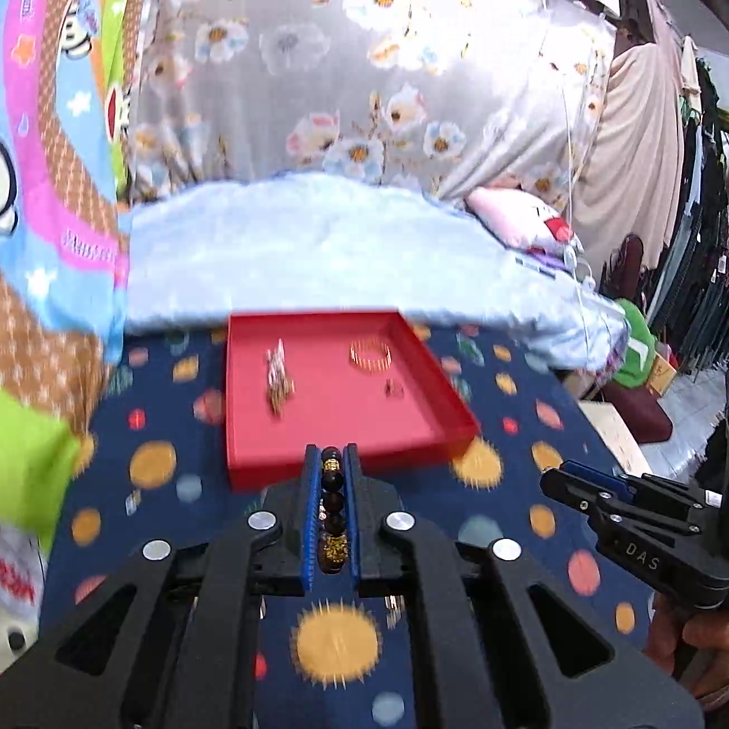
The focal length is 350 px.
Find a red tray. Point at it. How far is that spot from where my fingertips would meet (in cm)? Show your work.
Where the fingertips would meet: at (330, 454), depth ~ 13.1 cm
Red tray: at (338, 406), depth ~ 39.7 cm
Ahead = object depth - fingertip depth = 39.7 - 13.1 = 26.6 cm
Right of the fingertips ~ 0.9 cm
Down from the fingertips ~ 1.4 cm
Distance = sqrt(ahead**2 + right**2 + down**2) = sqrt(26.6**2 + 0.9**2 + 1.4**2) = 26.7 cm
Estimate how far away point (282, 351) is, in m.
0.444
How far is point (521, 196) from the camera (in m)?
1.036
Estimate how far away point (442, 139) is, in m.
1.020
